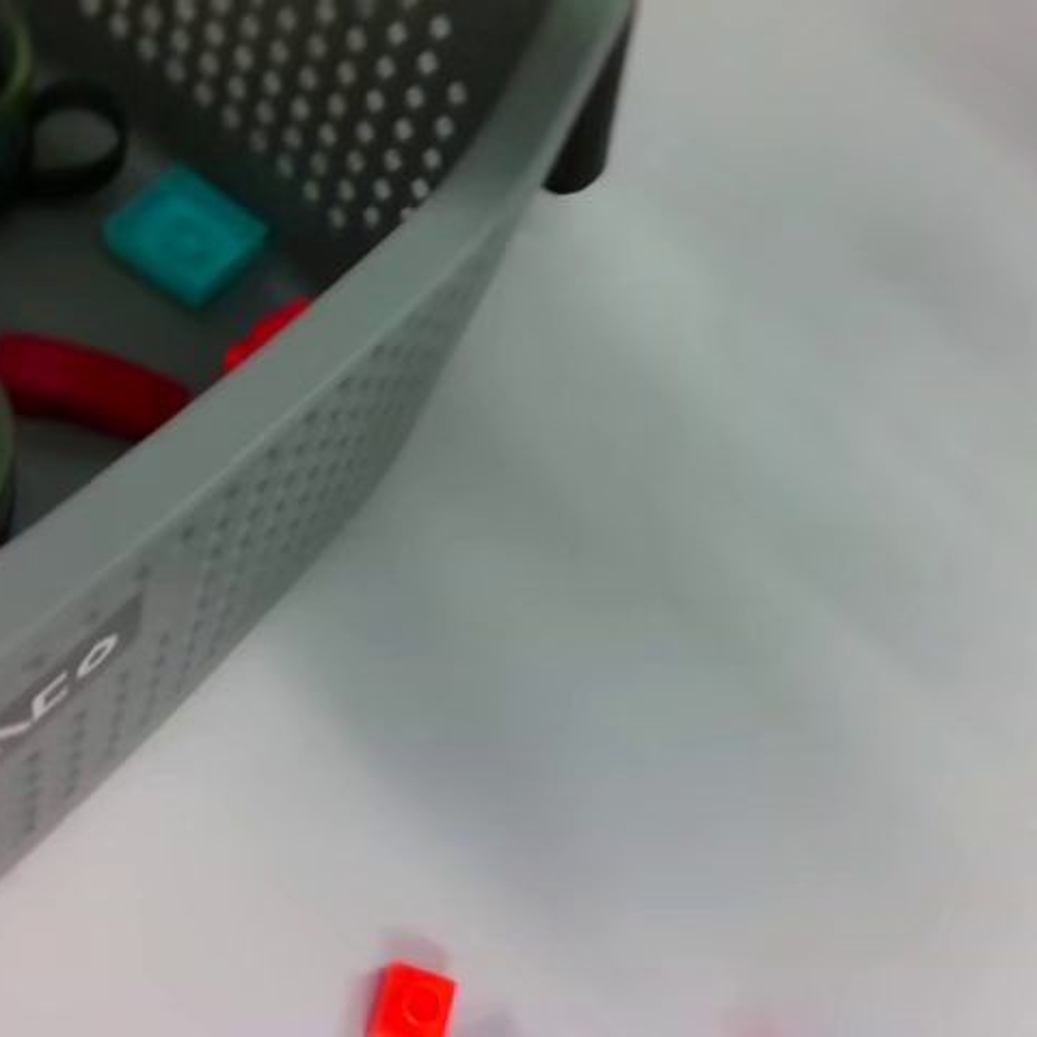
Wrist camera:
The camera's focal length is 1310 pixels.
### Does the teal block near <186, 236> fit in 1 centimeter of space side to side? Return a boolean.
False

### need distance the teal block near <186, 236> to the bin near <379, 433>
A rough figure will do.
11 centimeters.

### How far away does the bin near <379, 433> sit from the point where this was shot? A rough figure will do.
29 centimeters.

